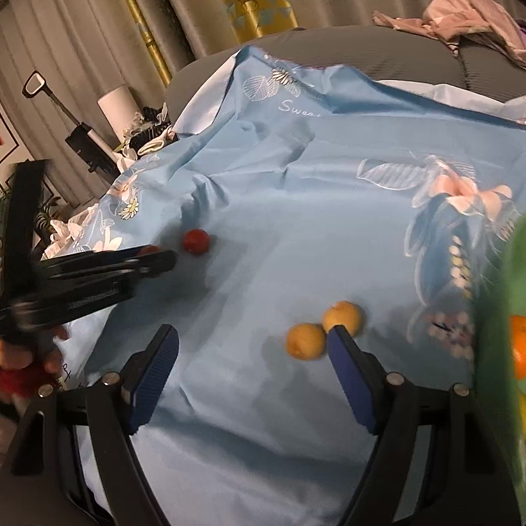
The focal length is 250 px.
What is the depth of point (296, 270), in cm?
21.2
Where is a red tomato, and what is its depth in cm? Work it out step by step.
Location: (197, 240)
Edges: (182, 239), (209, 243)
Size in pixels = √((209 − 182)² + (243 − 239)²) = 27 px
Physical size ≈ 2.9 cm
Depth = focal length × physical size / size in pixels = 250 × 2.9 / 27 = 26.9 cm
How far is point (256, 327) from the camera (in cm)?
18.9
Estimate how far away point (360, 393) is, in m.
0.07
